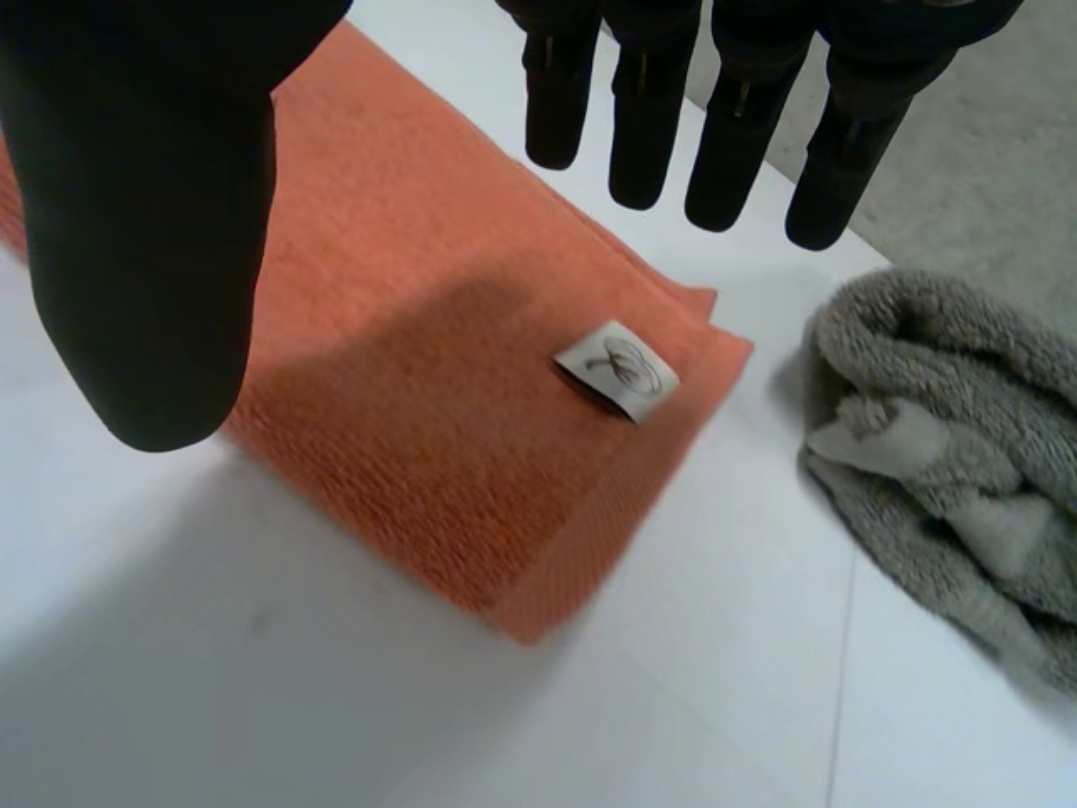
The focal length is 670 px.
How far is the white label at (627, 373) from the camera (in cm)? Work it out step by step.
Physical size ≈ 3.6 cm
Endpoints: (583, 340), (663, 399)
Size in the image = √((663 - 583)² + (399 - 340)²) = 99 px
Depth = focal length · physical size / size in the image = 670 · 3.6 / 99 = 24.4 cm
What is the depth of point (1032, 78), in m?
0.49
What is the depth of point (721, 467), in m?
0.24
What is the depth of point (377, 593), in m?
0.14
